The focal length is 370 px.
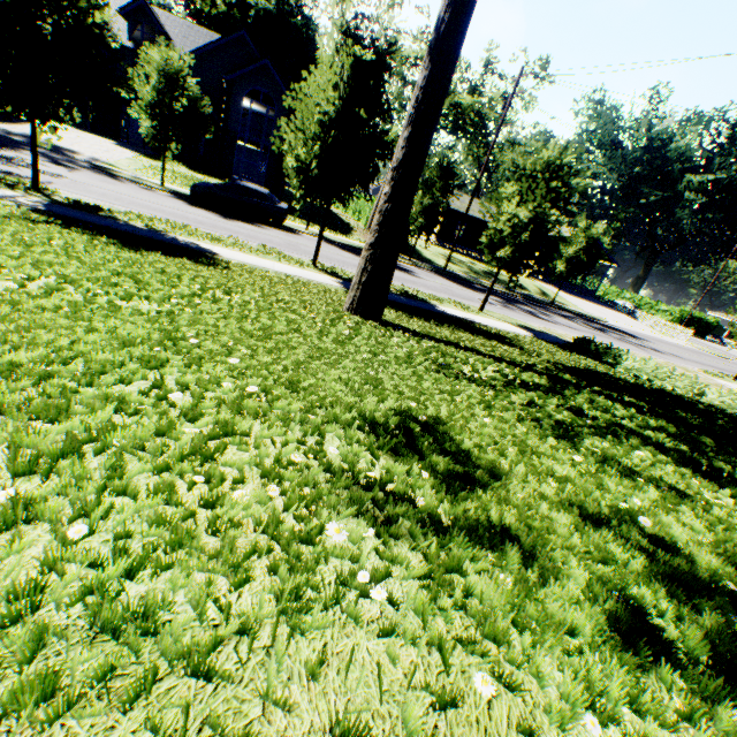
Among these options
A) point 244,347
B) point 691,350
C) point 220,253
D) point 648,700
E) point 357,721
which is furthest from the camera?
point 691,350

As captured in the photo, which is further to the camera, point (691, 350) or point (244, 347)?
point (691, 350)

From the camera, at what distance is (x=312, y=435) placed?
2475 mm

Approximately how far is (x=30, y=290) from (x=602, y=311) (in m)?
43.4

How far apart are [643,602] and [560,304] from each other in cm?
3352

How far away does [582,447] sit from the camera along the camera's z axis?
137 inches

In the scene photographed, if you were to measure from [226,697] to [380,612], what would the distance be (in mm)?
583

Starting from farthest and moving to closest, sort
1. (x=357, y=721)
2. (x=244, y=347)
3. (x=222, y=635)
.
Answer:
1. (x=244, y=347)
2. (x=222, y=635)
3. (x=357, y=721)

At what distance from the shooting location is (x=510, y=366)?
6.36m

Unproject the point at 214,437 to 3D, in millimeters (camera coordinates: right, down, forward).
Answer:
(-887, 395, 2125)

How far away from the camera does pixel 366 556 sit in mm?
1632

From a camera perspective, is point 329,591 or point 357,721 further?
point 329,591

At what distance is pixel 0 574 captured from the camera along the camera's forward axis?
1.17m

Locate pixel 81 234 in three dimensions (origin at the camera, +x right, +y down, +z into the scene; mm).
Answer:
(-5933, -2770, 7609)

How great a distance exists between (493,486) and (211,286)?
226 inches

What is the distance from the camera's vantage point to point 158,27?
1158 inches

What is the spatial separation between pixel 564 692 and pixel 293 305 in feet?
19.9

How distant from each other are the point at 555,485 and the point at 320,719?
2.15 meters

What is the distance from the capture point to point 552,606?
5.19 feet

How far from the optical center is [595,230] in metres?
25.3

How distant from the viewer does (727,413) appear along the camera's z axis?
7.93 meters

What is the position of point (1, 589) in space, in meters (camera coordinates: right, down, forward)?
(-1.07, 0.64, 1.08)

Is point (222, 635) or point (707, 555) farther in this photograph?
point (707, 555)
